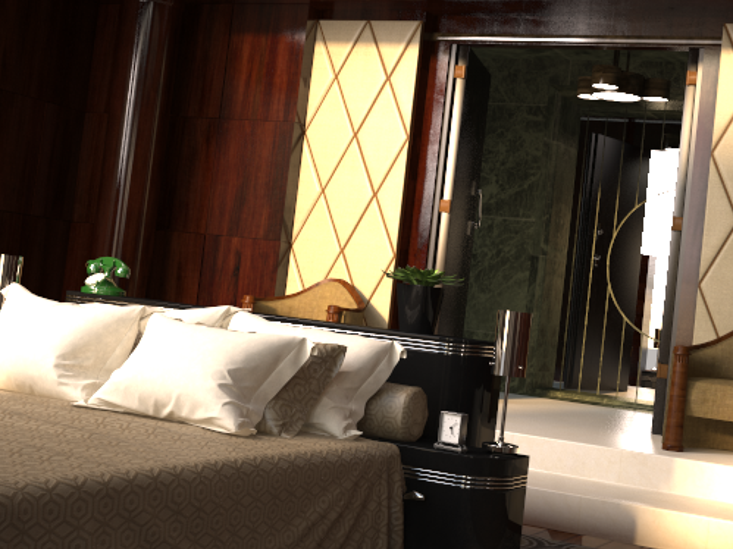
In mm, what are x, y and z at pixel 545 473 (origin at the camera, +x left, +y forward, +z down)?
(-710, 5166, 786)

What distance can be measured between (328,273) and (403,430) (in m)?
2.98

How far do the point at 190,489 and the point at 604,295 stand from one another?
5523mm

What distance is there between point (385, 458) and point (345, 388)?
10.1 inches

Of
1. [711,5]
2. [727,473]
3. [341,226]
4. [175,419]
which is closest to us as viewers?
[175,419]

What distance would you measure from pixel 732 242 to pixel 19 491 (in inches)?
160

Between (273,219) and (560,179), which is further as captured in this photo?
(560,179)

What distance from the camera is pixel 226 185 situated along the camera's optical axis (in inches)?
266

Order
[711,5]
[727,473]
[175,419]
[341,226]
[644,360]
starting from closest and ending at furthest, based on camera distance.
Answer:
1. [175,419]
2. [727,473]
3. [711,5]
4. [341,226]
5. [644,360]

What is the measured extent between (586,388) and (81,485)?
5.81 meters

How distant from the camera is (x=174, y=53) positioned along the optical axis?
6.72m

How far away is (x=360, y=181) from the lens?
6.50m

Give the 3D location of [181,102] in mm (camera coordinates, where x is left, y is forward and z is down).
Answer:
(981, 6926, -917)

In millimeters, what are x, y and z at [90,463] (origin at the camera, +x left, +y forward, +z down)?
(522, 2512, 357)

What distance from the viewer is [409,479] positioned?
356 centimetres

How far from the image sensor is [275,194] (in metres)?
6.62

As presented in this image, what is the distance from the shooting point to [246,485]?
9.32 ft

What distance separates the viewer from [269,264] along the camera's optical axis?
6607 millimetres

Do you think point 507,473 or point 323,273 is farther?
point 323,273

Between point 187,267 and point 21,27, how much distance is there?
4.92 ft

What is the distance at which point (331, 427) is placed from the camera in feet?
11.4

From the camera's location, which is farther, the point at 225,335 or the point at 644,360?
the point at 644,360

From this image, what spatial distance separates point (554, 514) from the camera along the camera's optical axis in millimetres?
4683
